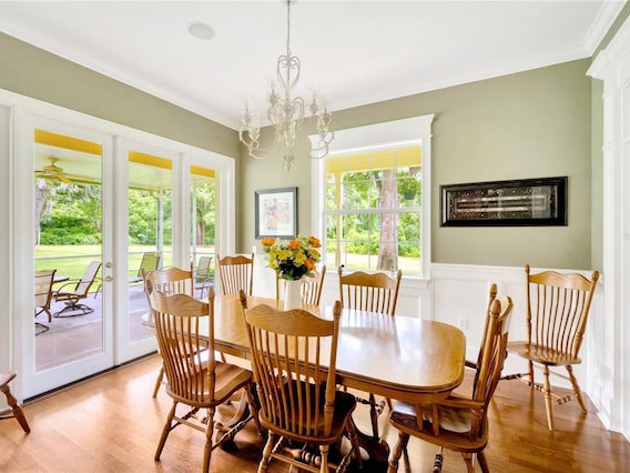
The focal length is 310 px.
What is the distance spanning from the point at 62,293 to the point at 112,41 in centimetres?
215

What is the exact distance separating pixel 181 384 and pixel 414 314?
2386mm

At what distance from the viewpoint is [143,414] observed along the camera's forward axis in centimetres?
229

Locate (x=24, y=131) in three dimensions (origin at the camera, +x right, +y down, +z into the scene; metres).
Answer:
(-2.23, -0.81, 2.37)

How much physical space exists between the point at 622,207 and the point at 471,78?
5.53 ft

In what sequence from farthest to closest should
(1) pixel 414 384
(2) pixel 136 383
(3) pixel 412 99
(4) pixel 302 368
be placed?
(3) pixel 412 99, (2) pixel 136 383, (4) pixel 302 368, (1) pixel 414 384

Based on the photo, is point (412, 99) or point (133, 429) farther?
point (412, 99)

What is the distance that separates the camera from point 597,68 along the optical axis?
7.66 ft

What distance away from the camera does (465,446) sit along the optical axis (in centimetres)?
136

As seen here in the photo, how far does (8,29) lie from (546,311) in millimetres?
4796

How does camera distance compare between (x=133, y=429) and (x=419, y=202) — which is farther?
(x=419, y=202)

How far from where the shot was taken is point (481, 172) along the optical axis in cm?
304

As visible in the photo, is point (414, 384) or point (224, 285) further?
point (224, 285)

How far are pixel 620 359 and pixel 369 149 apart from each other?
277 centimetres

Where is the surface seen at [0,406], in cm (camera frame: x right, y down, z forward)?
(-232, 125, 226)

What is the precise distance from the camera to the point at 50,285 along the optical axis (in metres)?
2.60

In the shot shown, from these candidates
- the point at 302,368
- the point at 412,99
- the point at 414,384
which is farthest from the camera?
the point at 412,99

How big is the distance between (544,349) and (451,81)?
2.52m

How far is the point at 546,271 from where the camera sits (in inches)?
105

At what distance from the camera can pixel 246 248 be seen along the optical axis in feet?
14.7

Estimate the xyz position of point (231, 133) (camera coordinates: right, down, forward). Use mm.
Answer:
(-1163, -1422, 4327)

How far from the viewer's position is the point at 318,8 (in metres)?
2.16

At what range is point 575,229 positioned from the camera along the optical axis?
273 centimetres
